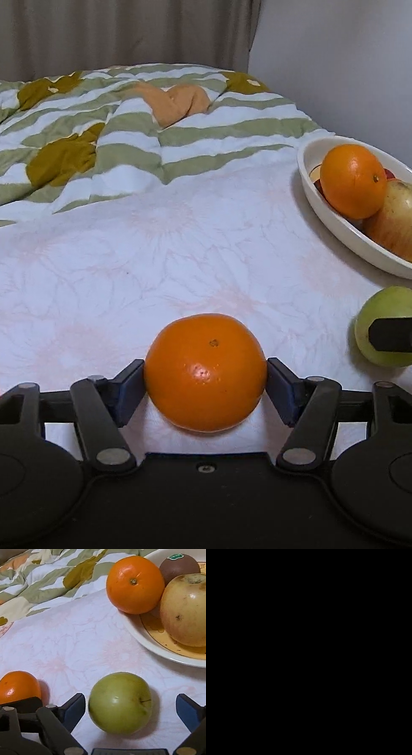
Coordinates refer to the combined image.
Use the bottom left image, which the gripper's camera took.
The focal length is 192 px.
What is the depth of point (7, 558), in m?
1.039
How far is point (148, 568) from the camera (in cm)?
16.8
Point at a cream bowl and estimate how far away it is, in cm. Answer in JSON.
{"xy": [191, 661], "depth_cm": 15.1}
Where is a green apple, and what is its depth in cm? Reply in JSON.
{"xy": [120, 702], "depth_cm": 13.9}
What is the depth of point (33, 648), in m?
0.263
